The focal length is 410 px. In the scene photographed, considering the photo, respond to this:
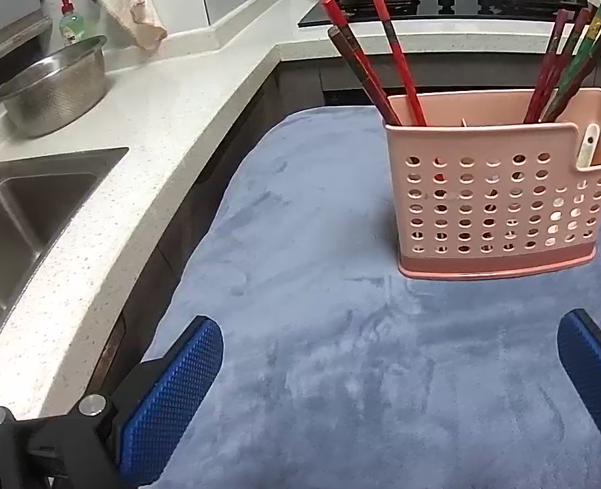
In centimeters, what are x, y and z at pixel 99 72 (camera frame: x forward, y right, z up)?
(70.9, -42.2, 32.1)

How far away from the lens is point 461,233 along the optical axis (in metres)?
0.307

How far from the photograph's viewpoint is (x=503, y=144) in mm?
245

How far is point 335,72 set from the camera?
79.2cm

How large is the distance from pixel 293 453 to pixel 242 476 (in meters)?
0.041

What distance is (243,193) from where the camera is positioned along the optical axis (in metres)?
0.504

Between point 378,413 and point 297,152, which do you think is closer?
point 378,413

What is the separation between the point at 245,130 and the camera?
2.162 feet

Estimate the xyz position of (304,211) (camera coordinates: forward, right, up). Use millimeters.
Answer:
(449, 4, 36)

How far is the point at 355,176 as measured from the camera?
0.478m

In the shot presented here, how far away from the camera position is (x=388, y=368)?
29.4 centimetres

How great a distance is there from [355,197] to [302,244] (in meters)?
0.087

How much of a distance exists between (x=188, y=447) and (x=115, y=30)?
0.902m

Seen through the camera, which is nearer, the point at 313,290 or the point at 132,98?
the point at 313,290

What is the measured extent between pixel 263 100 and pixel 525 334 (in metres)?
0.619

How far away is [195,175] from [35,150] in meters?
0.397

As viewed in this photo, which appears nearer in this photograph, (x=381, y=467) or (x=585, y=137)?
(x=381, y=467)

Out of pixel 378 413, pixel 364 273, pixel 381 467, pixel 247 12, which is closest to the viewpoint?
pixel 381 467

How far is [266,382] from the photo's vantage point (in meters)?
0.308

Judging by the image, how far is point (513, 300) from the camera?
0.997ft

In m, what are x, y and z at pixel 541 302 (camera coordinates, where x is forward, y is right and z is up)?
(0.293, 0.194, -0.053)

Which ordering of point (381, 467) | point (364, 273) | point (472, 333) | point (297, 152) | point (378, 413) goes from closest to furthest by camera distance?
point (381, 467), point (378, 413), point (472, 333), point (364, 273), point (297, 152)

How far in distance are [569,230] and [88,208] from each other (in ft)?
1.664
